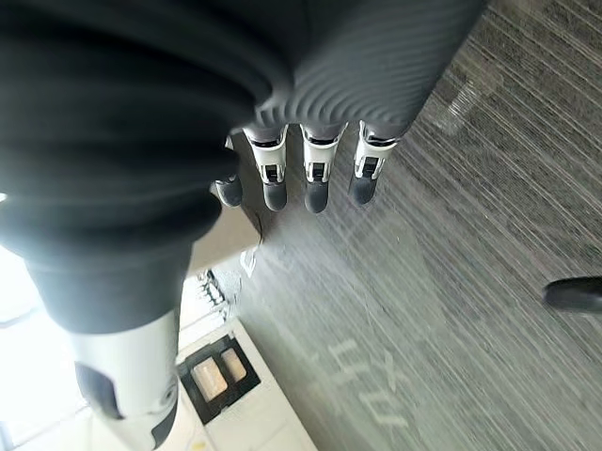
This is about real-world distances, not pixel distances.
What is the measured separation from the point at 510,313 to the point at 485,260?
0.506ft

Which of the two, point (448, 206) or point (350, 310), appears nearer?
point (448, 206)

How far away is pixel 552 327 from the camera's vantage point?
0.708 metres

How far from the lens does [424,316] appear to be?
1037 mm

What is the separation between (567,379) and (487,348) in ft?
0.617

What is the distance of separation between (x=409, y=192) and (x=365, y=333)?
2.553 feet

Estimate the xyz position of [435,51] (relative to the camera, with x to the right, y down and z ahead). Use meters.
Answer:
(0.036, -0.046, 0.072)

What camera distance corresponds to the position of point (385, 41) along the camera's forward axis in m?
0.068

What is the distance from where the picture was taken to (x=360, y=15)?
60 mm

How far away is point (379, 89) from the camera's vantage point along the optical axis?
84 millimetres

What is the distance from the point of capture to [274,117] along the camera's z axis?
0.098 meters

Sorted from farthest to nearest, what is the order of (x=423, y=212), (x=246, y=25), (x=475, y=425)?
(x=475, y=425), (x=423, y=212), (x=246, y=25)

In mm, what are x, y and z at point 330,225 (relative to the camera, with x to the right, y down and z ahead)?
(189, -74, 1256)

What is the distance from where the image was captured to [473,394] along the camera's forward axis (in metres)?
1.005

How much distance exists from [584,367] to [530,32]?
0.732 metres

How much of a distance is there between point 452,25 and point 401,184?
88.6 centimetres

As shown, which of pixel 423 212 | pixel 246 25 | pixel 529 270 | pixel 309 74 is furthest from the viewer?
pixel 423 212

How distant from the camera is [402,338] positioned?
119.4 cm

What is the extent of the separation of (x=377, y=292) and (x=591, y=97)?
847 millimetres

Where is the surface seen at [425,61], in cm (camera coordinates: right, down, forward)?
(3.5, -4.5, 7.4)

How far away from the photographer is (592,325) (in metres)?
0.639

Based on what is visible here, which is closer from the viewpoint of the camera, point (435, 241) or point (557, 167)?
point (557, 167)

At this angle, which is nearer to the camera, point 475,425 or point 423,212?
point 423,212
